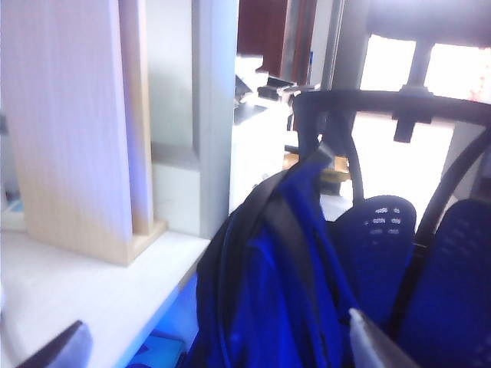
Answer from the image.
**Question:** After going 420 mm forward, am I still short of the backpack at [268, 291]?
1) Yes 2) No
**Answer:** 2) No

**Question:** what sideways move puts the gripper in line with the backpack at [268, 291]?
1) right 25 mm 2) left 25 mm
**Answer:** 1) right 25 mm

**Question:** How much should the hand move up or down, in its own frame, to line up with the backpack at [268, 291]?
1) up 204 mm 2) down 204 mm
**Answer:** 2) down 204 mm

